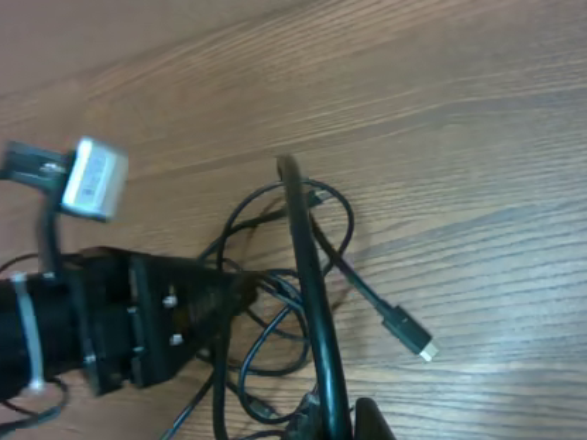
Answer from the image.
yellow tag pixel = Not in this picture.
